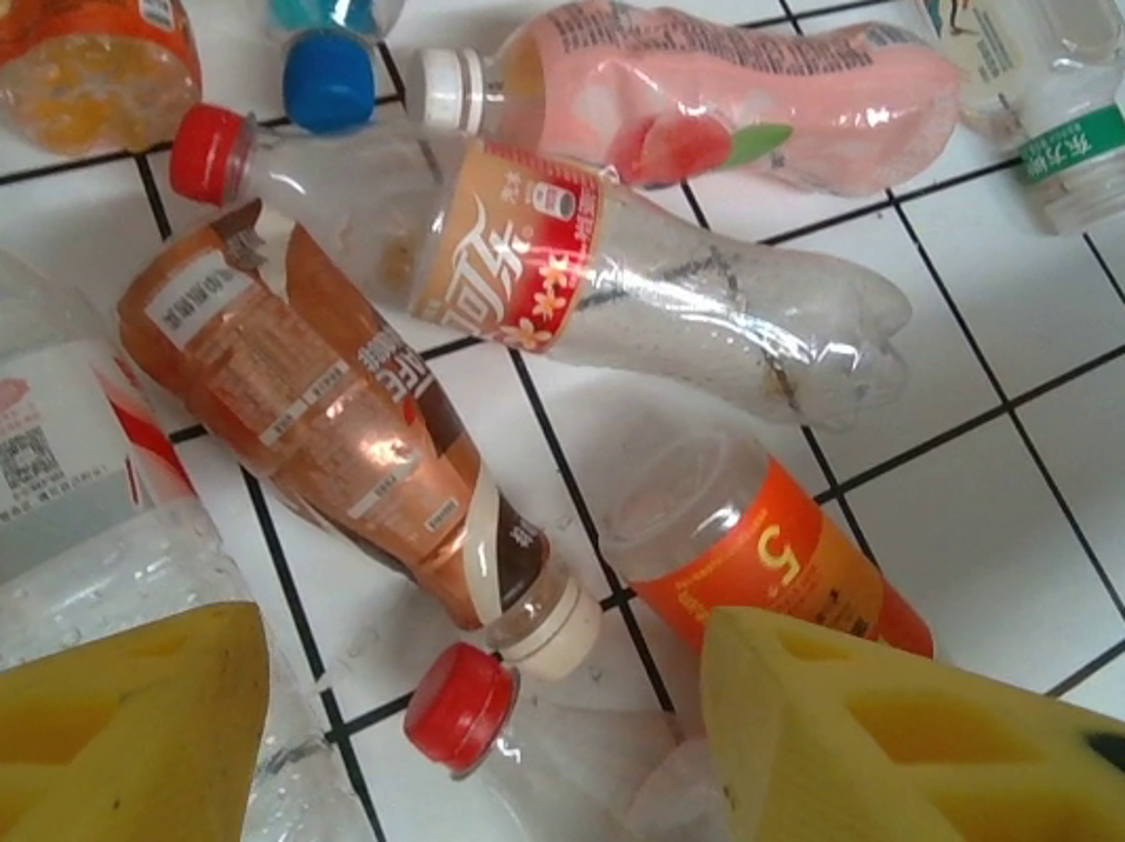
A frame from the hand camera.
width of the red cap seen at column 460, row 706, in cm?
2.4
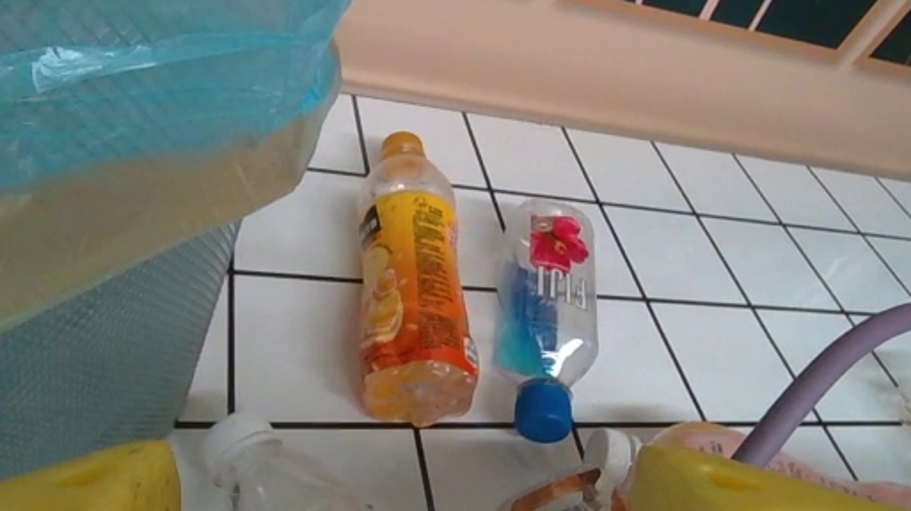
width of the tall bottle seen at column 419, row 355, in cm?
5.3
